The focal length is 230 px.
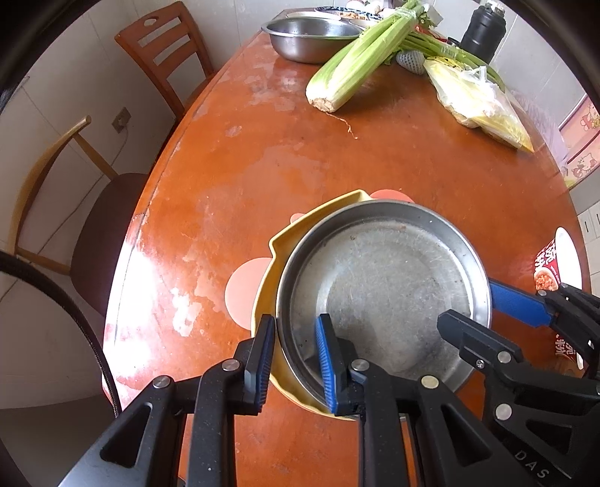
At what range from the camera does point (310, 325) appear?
128 millimetres

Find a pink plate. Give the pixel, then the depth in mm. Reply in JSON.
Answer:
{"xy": [244, 290], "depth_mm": 141}

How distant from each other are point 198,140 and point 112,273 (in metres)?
0.493

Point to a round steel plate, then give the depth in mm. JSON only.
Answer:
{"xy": [382, 295], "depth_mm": 132}

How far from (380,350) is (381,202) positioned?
9.0cm

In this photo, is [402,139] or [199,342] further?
[402,139]

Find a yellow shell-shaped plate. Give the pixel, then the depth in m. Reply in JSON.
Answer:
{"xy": [267, 293], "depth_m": 0.128}

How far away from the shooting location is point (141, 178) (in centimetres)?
54.9

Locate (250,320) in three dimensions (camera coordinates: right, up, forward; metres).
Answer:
(-0.029, -0.036, 0.135)

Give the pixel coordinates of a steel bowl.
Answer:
(308, 33)

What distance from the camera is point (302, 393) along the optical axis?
11.6cm

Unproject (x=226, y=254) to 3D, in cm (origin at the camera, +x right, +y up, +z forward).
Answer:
(-5.6, 0.6, 17.5)

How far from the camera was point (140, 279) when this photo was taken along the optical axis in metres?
0.168

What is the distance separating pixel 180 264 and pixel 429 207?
229 millimetres

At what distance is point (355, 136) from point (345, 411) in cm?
24.0

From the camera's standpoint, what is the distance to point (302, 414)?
141 mm

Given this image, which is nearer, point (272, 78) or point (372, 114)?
point (372, 114)

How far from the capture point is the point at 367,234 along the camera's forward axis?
0.139m

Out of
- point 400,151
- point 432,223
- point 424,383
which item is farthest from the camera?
point 400,151

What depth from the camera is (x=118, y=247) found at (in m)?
0.487

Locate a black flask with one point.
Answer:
(483,33)

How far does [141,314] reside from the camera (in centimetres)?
16.0
